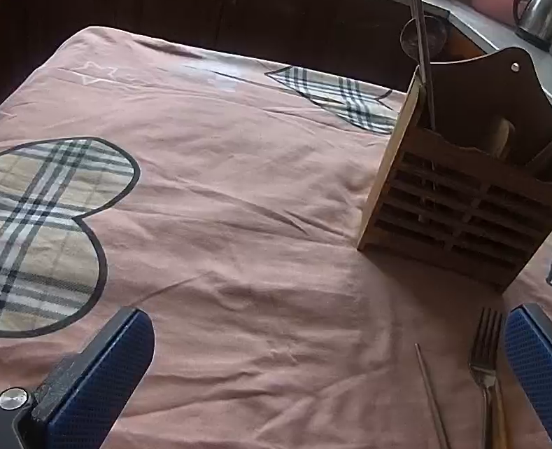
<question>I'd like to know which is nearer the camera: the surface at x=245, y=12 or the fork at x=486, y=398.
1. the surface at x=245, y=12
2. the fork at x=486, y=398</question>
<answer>2</answer>
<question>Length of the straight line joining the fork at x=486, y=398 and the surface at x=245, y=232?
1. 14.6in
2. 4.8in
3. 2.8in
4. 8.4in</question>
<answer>4</answer>
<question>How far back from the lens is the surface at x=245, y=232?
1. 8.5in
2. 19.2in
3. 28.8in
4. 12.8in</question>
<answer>4</answer>
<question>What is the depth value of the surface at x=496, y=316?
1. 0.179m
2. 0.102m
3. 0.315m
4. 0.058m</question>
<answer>3</answer>
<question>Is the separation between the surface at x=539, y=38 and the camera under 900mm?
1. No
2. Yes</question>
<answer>1</answer>
